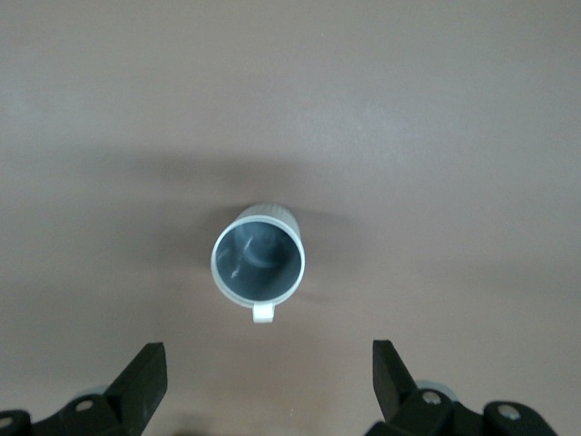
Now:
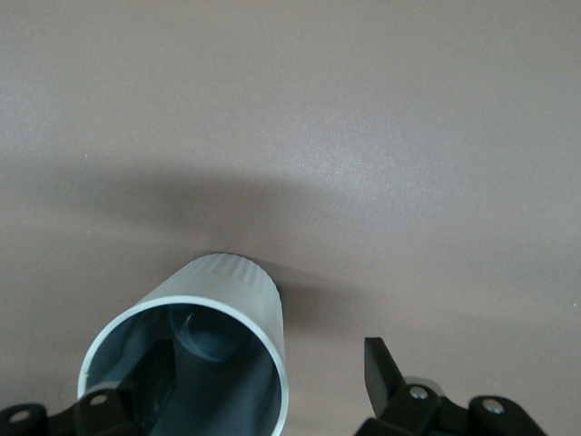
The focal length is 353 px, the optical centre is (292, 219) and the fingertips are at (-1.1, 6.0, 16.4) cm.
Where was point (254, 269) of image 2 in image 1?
[282, 209]
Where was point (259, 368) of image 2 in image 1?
[292, 260]
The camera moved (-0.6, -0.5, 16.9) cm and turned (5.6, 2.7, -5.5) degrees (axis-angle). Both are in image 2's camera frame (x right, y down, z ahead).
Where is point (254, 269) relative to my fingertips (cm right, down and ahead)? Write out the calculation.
Same point in image 1: (282, 209)
Lens distortion: small
Corrected for the turn = (282, 209) rotated by (-5.6, -2.7, 5.5) degrees = (265, 242)
Parallax in y = 242 - 269 = -27 px
Pixels from centre = 242 - 219 = 23 px
Depth = (focal length × move down - pixels from centre × move ahead) / parallax = (353 × (-0.5) - 23 × 16.9) / (-27) = (-176.5 - 388.7) / (-27) = -565.2 / (-27) = 20.9 cm
Right of the camera = (x - centre x) × depth / focal length = (254 - 292) × 20.9 / 353 = -2.2 cm
Down from the camera = (y - centre y) × depth / focal length = (269 - 219) × 20.9 / 353 = 3.0 cm
From the fingertips = (right, down, depth) - fingertips = (-2.2, 3.0, 20.9) - (-1.1, 6.0, 16.4) = (-1.1, -3.0, 4.5) cm
Between the fingers? no
